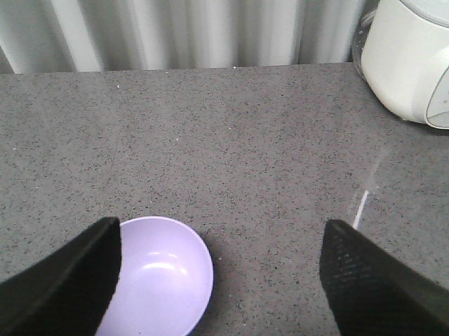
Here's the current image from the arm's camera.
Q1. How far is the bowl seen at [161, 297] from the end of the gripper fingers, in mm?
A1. 279 millimetres away.

